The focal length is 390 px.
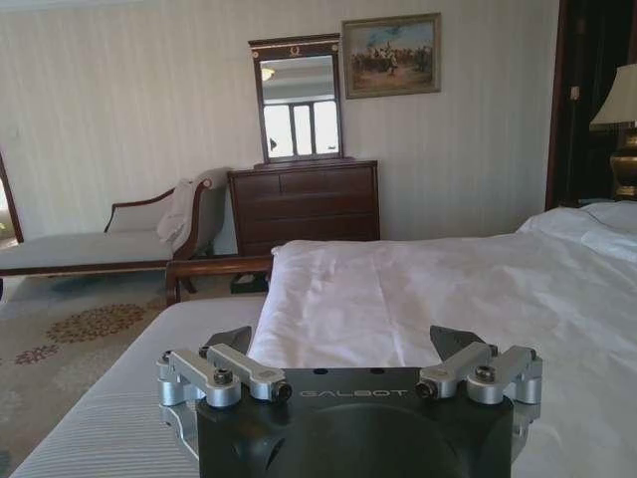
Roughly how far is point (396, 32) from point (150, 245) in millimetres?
2602

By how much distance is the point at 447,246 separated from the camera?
1.482 meters

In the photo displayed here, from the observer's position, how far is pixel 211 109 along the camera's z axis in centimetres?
337.5

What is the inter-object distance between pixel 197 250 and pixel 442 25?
8.773 ft

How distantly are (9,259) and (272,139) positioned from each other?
89.04 inches

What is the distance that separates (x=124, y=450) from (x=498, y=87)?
3599 mm

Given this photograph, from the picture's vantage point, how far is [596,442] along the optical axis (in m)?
0.526

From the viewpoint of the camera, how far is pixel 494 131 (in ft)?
11.112

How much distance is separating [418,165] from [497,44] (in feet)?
3.792

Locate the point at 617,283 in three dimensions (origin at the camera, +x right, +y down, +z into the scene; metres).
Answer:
(0.755, 0.098, 0.992)

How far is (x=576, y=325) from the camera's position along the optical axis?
814mm

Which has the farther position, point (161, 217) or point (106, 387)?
point (161, 217)

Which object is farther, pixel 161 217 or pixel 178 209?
pixel 161 217

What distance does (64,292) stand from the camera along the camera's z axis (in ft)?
10.396

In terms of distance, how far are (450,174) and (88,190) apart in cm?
328.0

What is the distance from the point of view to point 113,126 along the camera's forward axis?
134.56 inches

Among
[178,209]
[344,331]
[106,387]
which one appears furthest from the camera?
[178,209]

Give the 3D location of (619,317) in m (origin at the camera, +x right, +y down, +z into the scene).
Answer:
(0.633, 0.153, 0.826)

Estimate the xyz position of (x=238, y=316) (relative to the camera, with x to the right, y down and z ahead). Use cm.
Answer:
(-30.2, 26.2, 143.8)

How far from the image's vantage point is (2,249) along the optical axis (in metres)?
3.099

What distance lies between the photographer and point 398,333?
83.2 cm

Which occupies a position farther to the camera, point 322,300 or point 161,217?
point 161,217

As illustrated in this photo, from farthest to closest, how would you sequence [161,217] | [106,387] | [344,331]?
1. [161,217]
2. [106,387]
3. [344,331]
